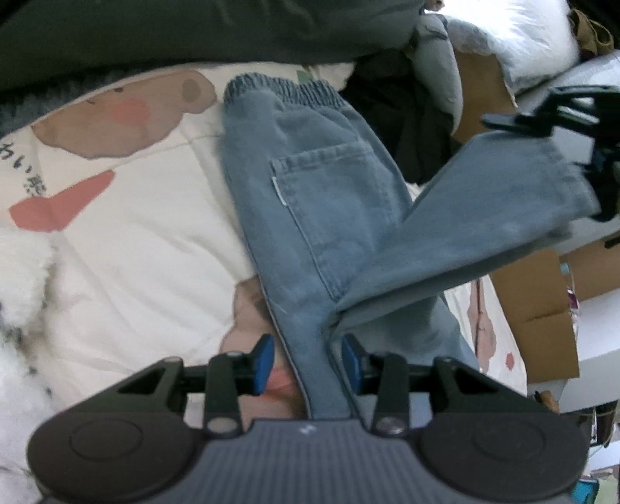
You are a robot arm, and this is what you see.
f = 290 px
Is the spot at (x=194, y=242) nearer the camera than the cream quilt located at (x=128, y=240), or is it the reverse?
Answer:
The cream quilt located at (x=128, y=240).
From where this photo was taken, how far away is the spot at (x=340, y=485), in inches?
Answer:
Around 1.6 in.
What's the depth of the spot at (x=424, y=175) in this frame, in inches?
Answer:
Around 17.3 in.
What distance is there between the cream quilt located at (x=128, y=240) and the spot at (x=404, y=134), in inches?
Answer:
Around 15.9 in.
